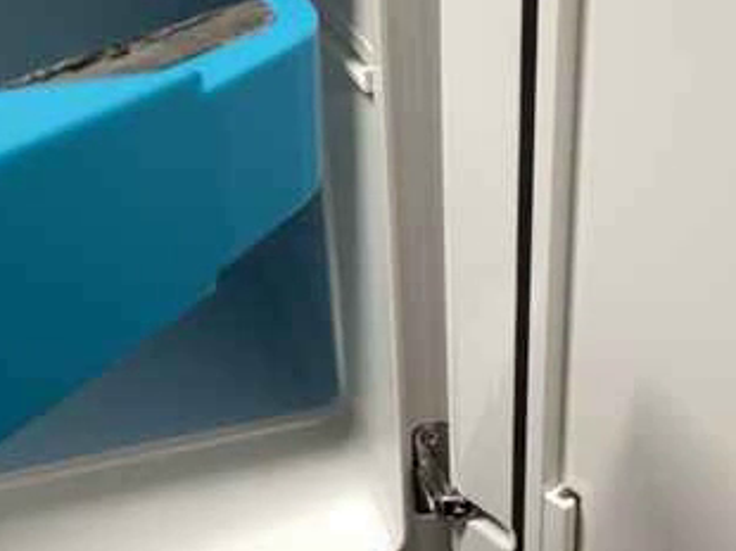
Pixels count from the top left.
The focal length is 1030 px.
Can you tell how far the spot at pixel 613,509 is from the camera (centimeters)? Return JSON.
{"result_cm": 27.3}
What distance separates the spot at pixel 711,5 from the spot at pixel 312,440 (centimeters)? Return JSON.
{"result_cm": 24.2}
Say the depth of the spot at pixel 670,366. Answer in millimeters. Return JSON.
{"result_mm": 240}
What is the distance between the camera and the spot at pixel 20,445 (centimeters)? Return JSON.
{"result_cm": 40.1}
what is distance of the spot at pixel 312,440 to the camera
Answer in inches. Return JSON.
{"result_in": 15.5}
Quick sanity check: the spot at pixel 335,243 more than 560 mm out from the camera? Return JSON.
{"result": false}
